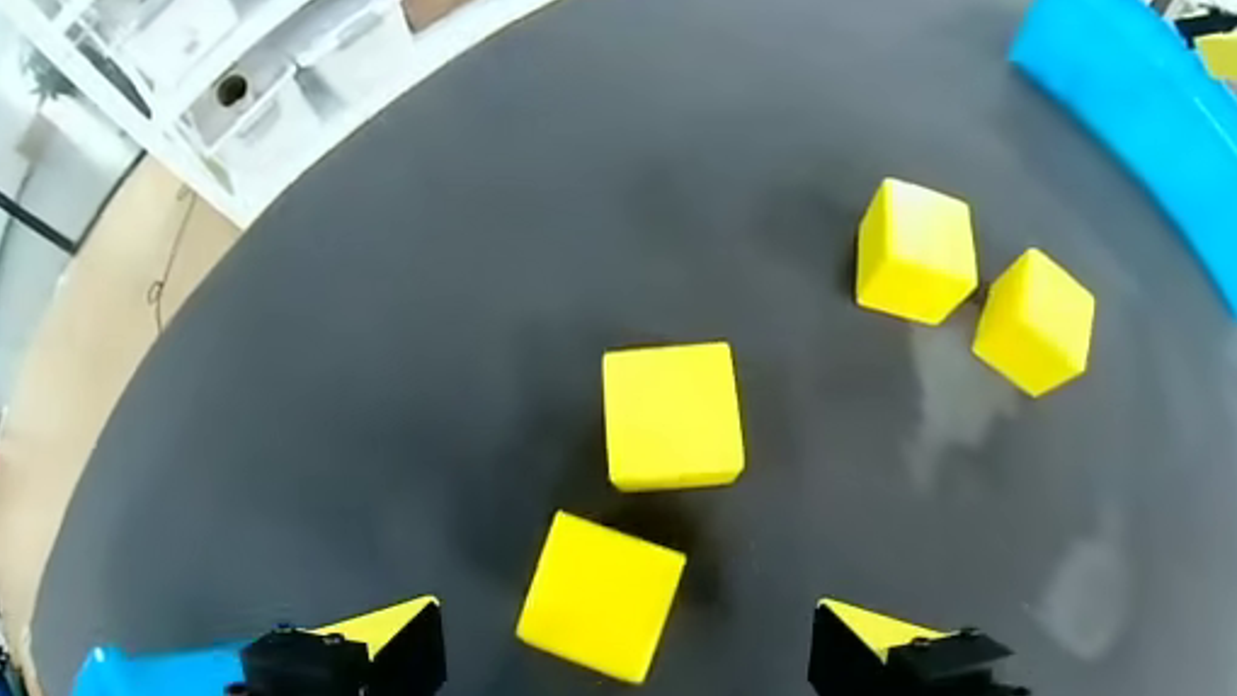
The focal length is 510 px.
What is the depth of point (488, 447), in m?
0.146
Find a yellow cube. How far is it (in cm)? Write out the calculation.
Location: (605, 585)
Edge pixels: (535, 575), (663, 621)
Span in pixels = sqrt((663 - 535)^2 + (621 - 575)^2) = 136 px
Actual span ≈ 2.9 cm
Distance from the camera = focal length * actual span / span in pixels = 510 * 2.9 / 136 = 10.9 cm
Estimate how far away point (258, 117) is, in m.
0.785
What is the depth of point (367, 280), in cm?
16.5
